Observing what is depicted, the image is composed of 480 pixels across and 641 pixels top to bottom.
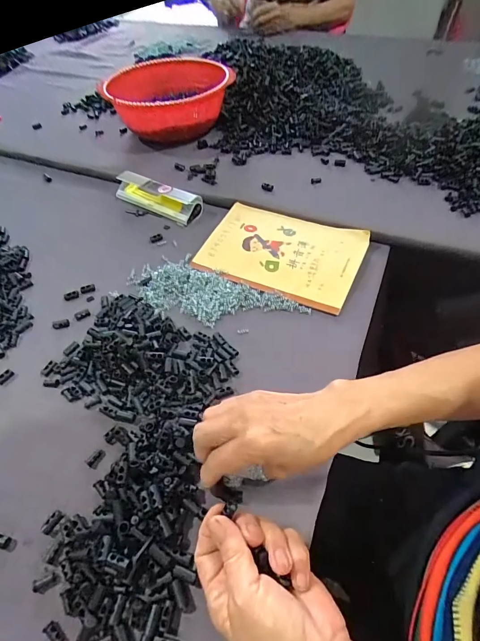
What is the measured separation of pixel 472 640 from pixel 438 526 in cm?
11.6

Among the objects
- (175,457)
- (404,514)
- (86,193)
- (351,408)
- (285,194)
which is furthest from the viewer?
(86,193)

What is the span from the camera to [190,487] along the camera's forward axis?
30.9cm

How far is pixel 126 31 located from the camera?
1.125 metres

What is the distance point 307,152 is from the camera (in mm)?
643

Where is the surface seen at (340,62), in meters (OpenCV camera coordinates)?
(0.247, -0.632, 0.874)

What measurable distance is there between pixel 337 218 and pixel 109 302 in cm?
37.9

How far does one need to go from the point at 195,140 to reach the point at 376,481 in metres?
0.647

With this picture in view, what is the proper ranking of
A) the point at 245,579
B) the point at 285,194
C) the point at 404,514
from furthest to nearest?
the point at 285,194, the point at 404,514, the point at 245,579

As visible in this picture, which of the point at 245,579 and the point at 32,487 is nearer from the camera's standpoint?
the point at 245,579

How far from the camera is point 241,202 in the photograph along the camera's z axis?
0.558 metres

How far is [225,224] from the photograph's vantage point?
20.72 inches

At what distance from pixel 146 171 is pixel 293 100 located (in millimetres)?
340

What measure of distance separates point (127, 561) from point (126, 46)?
1332mm

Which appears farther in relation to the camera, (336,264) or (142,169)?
(142,169)

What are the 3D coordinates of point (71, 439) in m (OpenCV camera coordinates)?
(-0.166, 0.117, 0.352)

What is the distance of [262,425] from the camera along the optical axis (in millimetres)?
269

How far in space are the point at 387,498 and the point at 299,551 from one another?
184 millimetres

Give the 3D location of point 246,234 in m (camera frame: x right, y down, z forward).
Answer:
(0.010, -0.123, 0.513)

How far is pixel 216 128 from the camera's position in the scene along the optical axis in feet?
2.226

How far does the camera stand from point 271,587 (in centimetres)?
22.6

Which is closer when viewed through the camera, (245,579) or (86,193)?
(245,579)

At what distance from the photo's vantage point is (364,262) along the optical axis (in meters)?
0.479
